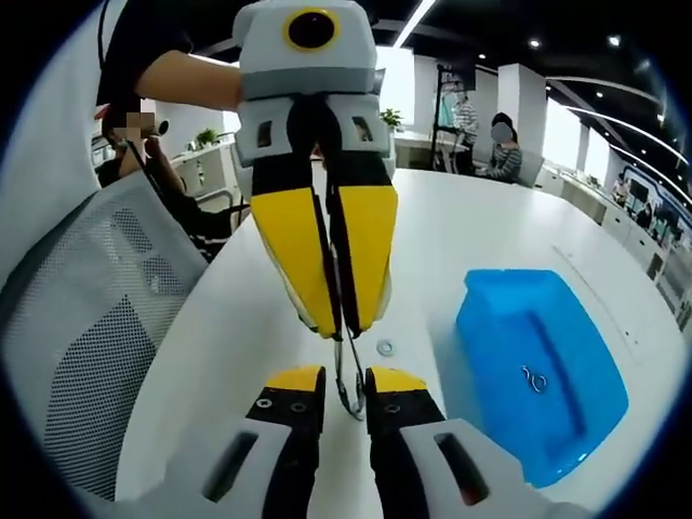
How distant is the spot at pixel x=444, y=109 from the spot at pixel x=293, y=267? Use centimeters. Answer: Somewhere around 202.6 centimeters.
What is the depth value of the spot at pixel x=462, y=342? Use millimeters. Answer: Estimated at 168 millimeters.
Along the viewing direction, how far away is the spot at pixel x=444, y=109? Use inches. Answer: It's about 56.1 inches away.
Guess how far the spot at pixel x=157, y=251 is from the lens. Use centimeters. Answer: Somewhere near 20.1 centimeters.
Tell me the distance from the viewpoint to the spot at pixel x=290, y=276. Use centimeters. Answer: Approximately 6.2 centimeters.
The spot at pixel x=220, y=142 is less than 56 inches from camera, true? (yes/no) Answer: No
